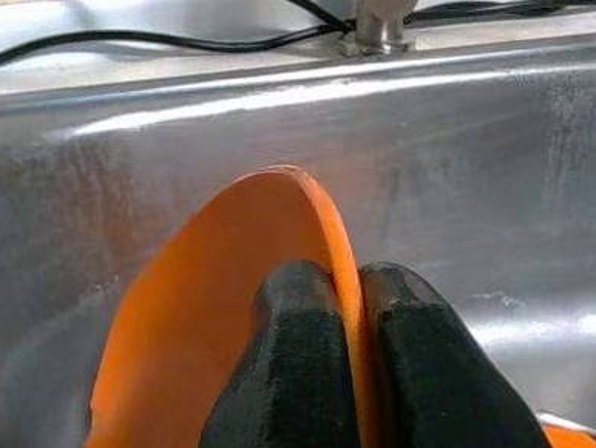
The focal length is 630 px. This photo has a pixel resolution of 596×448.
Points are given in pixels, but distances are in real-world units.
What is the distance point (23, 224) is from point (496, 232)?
0.902 feet

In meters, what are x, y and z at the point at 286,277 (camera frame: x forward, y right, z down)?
(0.085, -0.002, 0.007)

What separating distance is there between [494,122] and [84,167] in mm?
229

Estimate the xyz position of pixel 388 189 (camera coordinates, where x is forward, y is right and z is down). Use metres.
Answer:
(0.364, 0.053, -0.020)

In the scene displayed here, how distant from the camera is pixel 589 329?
1.351 feet

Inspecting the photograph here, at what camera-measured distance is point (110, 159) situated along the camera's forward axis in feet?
1.019

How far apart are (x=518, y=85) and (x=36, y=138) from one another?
0.260 meters

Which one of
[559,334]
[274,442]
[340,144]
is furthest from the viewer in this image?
[559,334]

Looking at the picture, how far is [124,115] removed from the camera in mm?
309

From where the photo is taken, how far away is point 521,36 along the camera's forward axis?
0.401 meters

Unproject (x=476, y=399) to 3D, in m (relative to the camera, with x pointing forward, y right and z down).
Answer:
(0.064, 0.019, 0.018)

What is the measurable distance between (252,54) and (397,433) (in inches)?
13.68

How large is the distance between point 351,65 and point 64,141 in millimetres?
157

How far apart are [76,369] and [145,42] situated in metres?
0.201

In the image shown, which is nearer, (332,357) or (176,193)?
(332,357)

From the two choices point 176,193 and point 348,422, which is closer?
point 348,422

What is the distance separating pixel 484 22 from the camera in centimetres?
42.5

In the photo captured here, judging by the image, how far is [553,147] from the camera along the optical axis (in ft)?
1.221

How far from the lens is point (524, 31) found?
1.340 feet

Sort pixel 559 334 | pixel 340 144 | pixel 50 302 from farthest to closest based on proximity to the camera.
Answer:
pixel 559 334, pixel 340 144, pixel 50 302

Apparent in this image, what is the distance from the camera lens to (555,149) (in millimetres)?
372

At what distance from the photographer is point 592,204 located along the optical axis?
39.1 centimetres

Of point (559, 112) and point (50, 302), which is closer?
point (50, 302)
